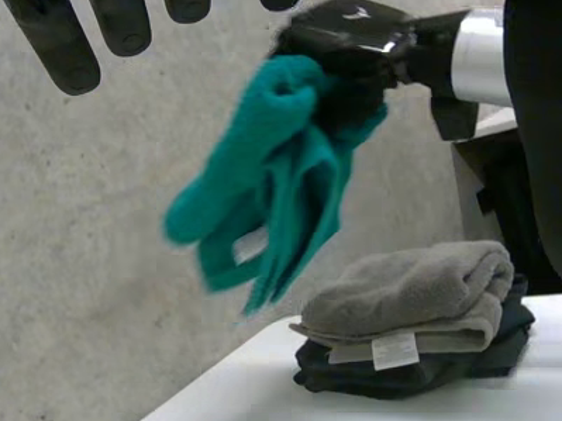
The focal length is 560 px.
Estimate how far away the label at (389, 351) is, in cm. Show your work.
Real size: about 4.4 cm
Opposite edges: (373, 355), (416, 346)
Size in pixels = sqrt((416 - 373)^2 + (355 - 346)^2) = 44 px
Depth = focal length * real size / size in pixels = 560 * 4.4 / 44 = 56.0 cm
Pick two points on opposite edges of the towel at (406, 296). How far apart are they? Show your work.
Real size: about 20.8 cm
Opposite edges: (316, 296), (504, 296)
Size in pixels = 504 - 316 = 188 px
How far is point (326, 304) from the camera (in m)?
0.628
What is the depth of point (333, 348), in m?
0.612
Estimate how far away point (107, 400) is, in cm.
72.9
